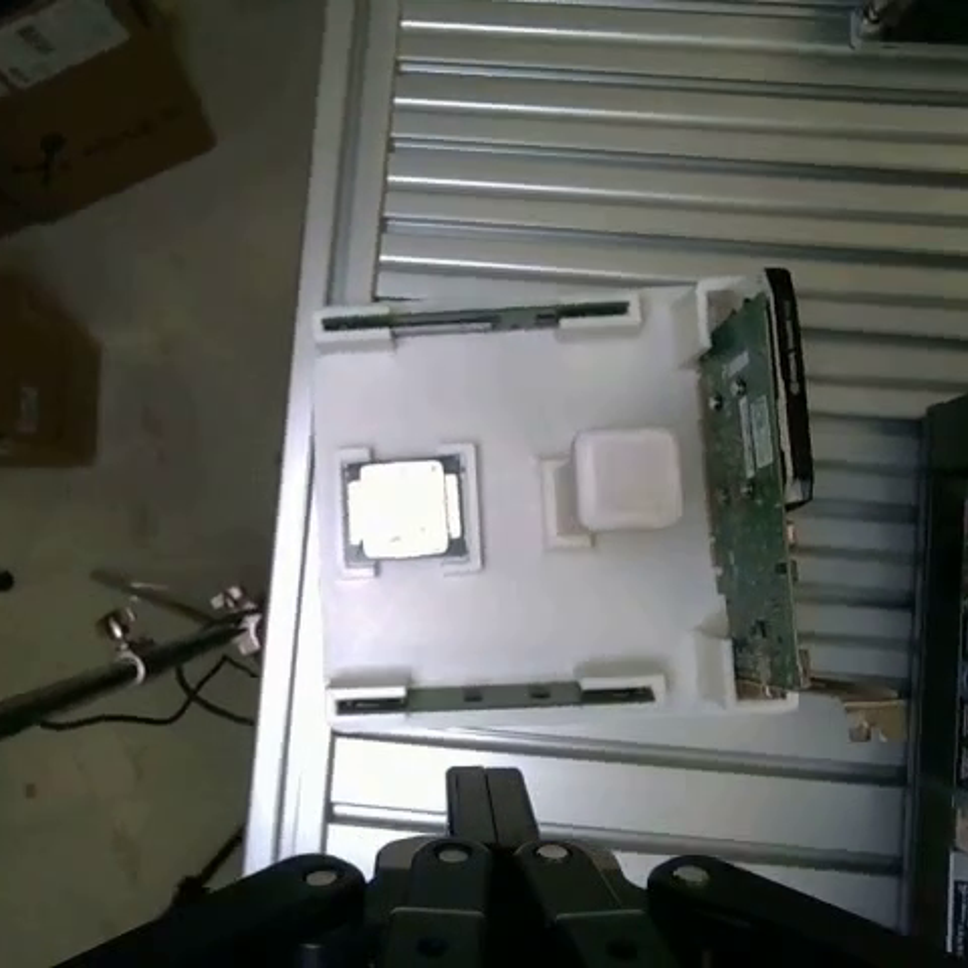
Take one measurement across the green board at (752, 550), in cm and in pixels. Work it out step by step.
Real span ≈ 15.1 cm
Opposite edges: (730, 318), (766, 697)
Apparent span = √((766 − 730)² + (697 − 318)²) = 381 px
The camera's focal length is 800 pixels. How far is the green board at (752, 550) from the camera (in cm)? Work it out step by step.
Distance from the camera = focal length × real span / apparent span = 800 × 15.1 / 381 = 31.7 cm
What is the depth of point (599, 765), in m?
0.361
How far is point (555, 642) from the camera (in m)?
0.358
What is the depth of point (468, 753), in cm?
36.4
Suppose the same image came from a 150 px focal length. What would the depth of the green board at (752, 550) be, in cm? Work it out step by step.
Distance from the camera = focal length × real span / apparent span = 150 × 15.1 / 381 = 5.9 cm
